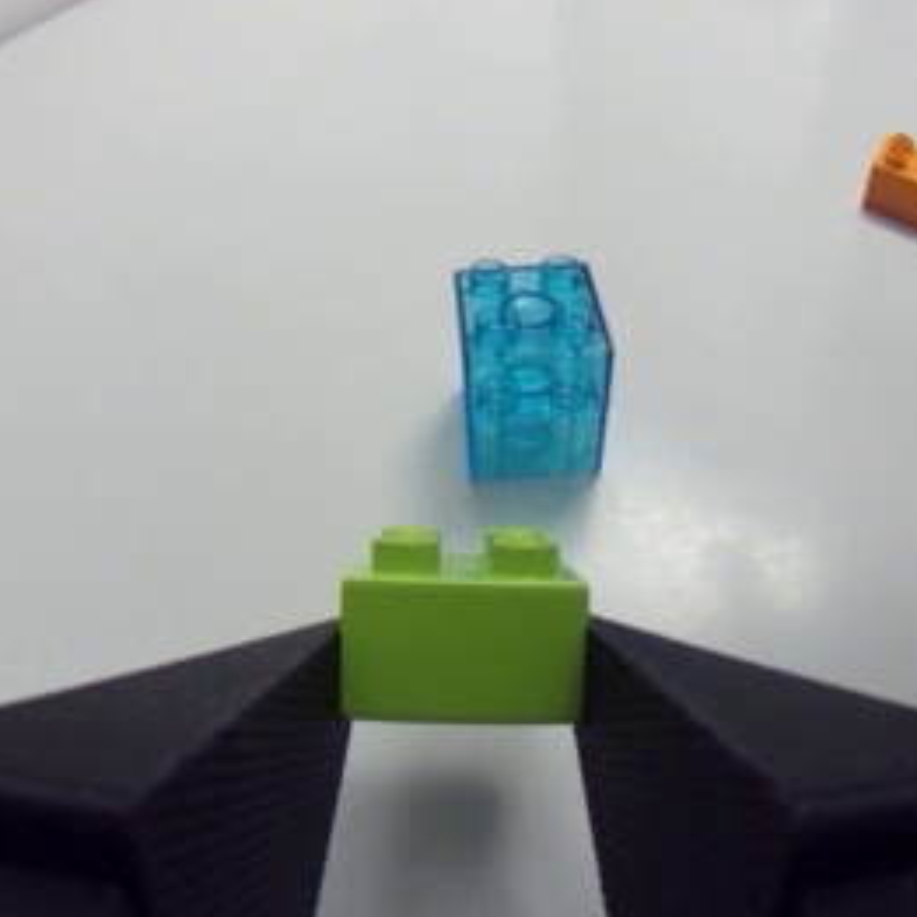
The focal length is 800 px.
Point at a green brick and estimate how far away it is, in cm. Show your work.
Pixel: (460, 621)
Opposite edges: (341, 626), (586, 626)
Span in pixels = 586 − 341 = 245 px
Actual span ≈ 3.3 cm
Distance from the camera = focal length × actual span ÷ span in pixels = 800 × 3.3 ÷ 245 = 10.8 cm
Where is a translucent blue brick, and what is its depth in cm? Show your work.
Pixel: (530, 309)
Opposite edges: (530, 269), (543, 475)
Span in pixels = √((543 − 530)² + (475 − 269)²) = 206 px
Actual span ≈ 4.7 cm
Distance from the camera = focal length × actual span ÷ span in pixels = 800 × 4.7 ÷ 206 = 18.3 cm
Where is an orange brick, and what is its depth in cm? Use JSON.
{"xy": [908, 173], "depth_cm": 24.4}
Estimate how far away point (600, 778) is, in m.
0.094
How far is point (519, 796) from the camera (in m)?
0.136
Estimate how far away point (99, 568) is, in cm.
17.4
